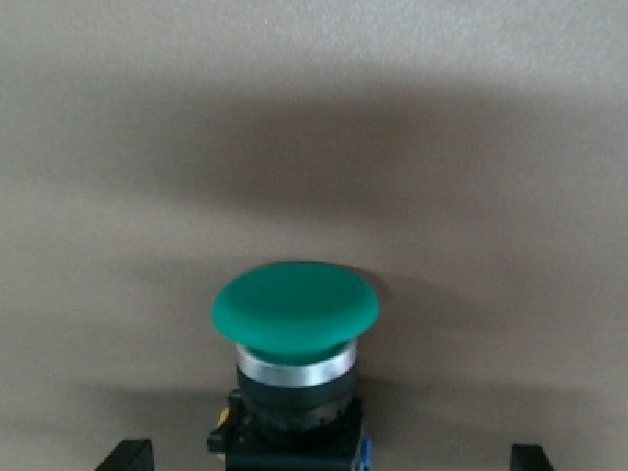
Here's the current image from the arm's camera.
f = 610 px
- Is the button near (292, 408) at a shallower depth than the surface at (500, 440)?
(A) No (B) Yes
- B
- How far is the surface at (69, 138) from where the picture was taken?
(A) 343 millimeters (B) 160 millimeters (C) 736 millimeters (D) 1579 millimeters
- B
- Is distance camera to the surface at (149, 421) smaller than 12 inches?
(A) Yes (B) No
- A
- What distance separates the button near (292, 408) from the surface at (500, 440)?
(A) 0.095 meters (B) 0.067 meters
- B
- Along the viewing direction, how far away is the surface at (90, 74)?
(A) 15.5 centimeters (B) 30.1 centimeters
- A
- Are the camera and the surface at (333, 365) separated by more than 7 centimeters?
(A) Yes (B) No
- A
